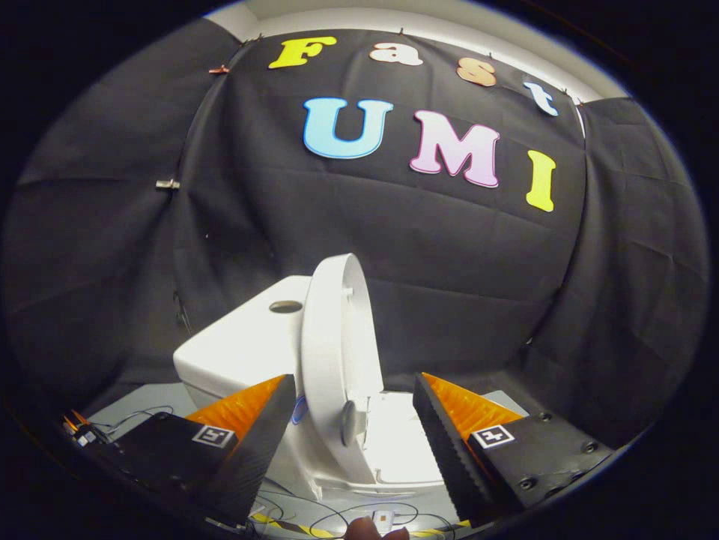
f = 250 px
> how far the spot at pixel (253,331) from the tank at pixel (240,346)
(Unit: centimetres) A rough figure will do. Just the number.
3
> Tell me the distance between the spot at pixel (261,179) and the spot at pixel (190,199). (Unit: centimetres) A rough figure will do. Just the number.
34
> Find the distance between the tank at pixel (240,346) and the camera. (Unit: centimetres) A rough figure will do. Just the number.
21
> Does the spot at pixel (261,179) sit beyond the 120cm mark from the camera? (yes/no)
No.
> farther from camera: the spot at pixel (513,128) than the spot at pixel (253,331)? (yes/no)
Yes.
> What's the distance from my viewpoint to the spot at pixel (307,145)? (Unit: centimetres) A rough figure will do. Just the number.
77
